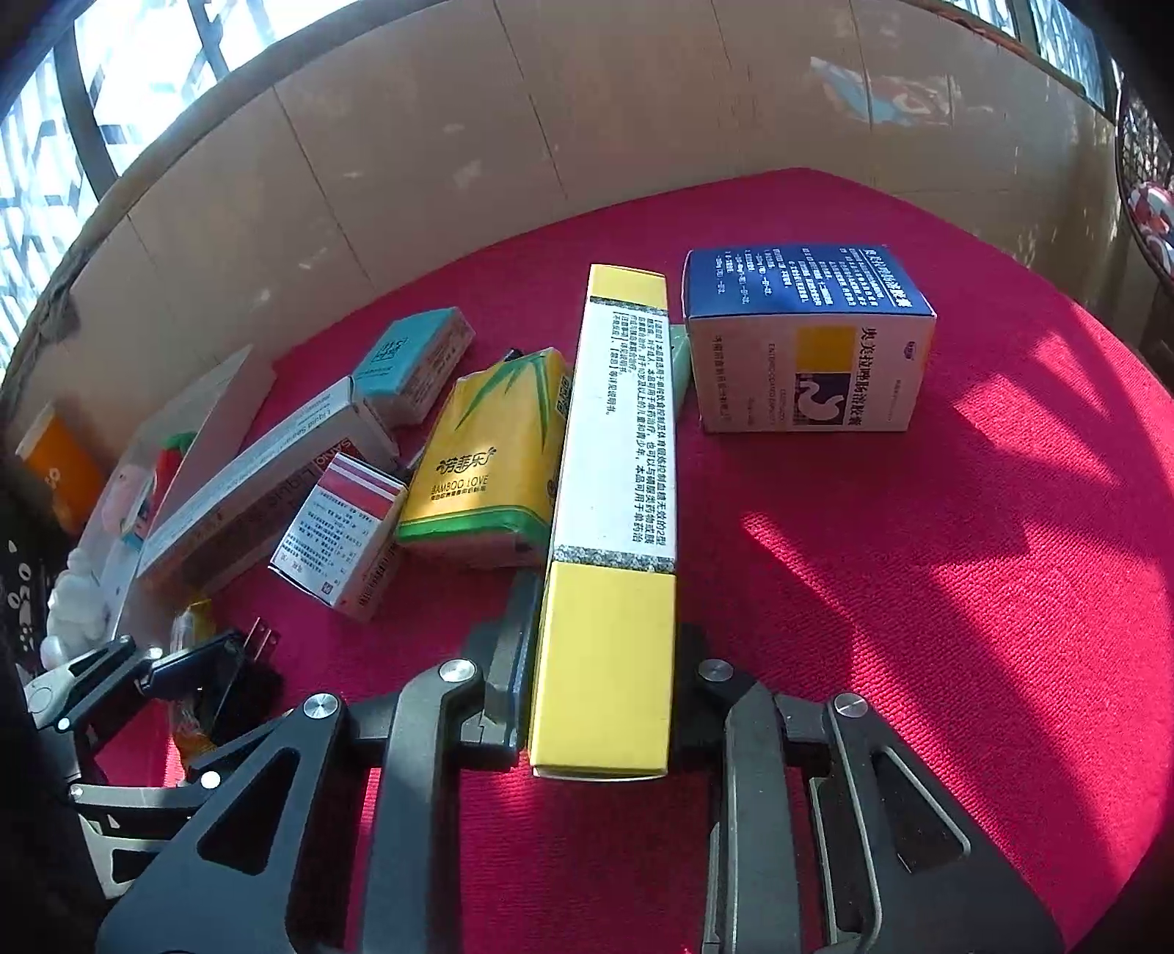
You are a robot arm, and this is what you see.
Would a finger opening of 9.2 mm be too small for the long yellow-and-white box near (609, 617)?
Yep
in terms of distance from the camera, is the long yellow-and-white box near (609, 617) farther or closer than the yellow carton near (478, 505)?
Closer
